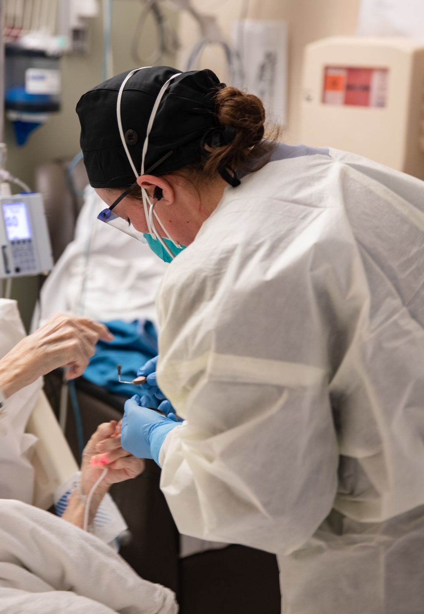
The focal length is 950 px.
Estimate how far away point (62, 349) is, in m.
1.528
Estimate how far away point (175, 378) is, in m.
1.156
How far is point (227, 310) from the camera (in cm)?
110.7
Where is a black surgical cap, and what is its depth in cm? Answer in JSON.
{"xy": [135, 115], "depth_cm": 125.1}
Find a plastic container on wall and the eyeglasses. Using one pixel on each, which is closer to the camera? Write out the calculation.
Plastic container on wall: pixel (31, 88), depth ≈ 233.6 cm
Eyeglasses: pixel (120, 220), depth ≈ 141.5 cm
Comparison: 141.5 < 233.6
Closer: eyeglasses
